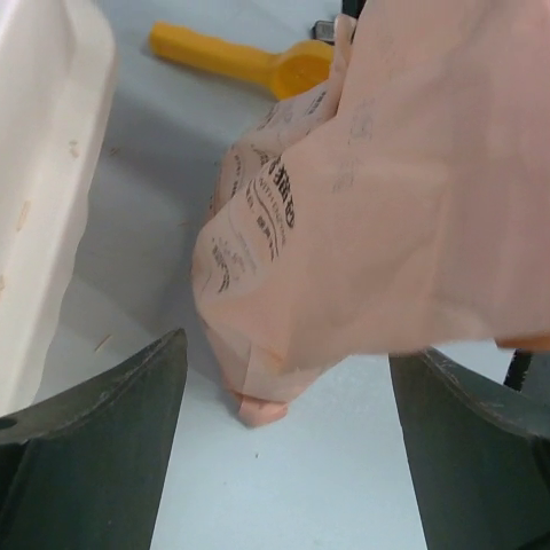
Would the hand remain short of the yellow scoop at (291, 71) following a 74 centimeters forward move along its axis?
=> Nope
